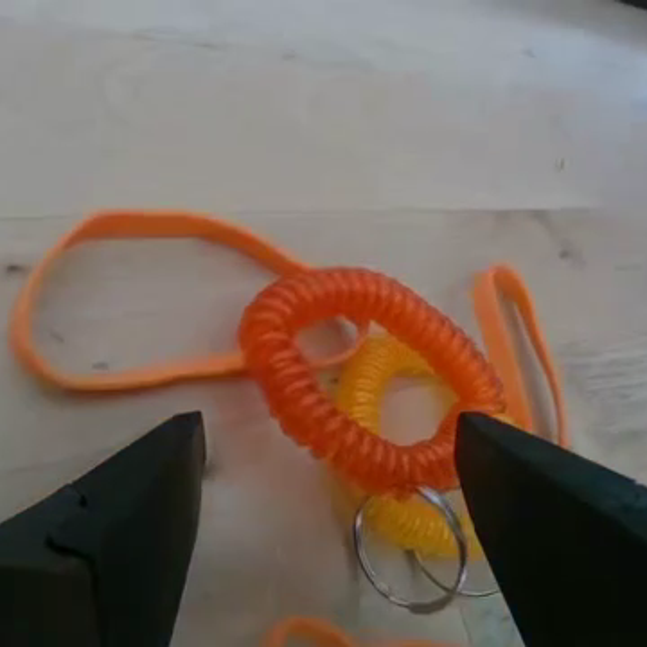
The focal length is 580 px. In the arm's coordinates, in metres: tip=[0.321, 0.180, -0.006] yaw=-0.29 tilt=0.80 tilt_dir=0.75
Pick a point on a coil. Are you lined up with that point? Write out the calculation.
Coil: pixel (367, 376)
Spot straight below the gripper: (321, 433)
Gap right in the image: about 0.017 m
Gap up in the image: about 0.014 m
Image right, in the arm's axes = (cos(yaw), sin(yaw)) = (cos(-0.29), sin(-0.29)) = (0.958, -0.286)
Image up, in the arm's axes = (-sin(yaw), cos(yaw)) = (0.286, 0.958)
Move = gap right * image right + gap up * image up = 0.017 * (0.958, -0.286) + 0.014 * (0.286, 0.958) = (0.020, 0.009) m
New position = tip + move = (0.321, 0.180) + (0.020, 0.009) = (0.341, 0.189) m
Distance to move = sqrt(0.020^2 + 0.009^2) = 0.022 m
Lined up (within 0.02 m)? 0.022 >= 0.02, so no
